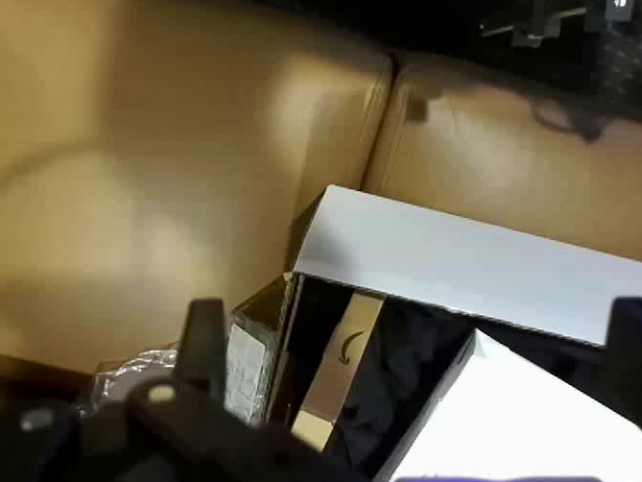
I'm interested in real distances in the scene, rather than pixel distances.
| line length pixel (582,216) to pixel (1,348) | 69.6 centimetres |
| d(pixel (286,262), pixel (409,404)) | 24.5 centimetres |
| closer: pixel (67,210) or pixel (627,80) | pixel (67,210) |
